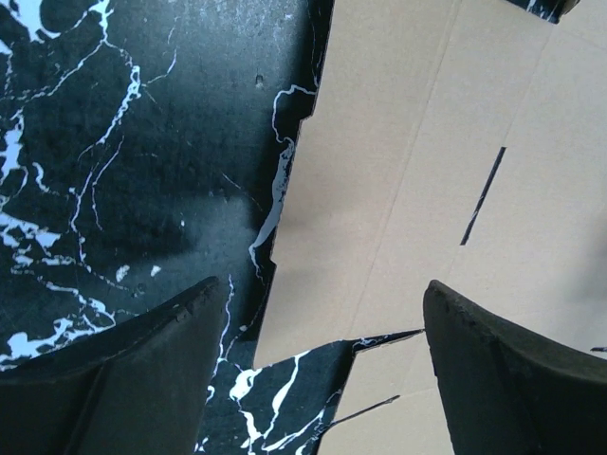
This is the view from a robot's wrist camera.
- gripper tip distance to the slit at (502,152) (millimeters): 131
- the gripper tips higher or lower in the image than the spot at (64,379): higher
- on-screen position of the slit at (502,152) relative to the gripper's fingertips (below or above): above
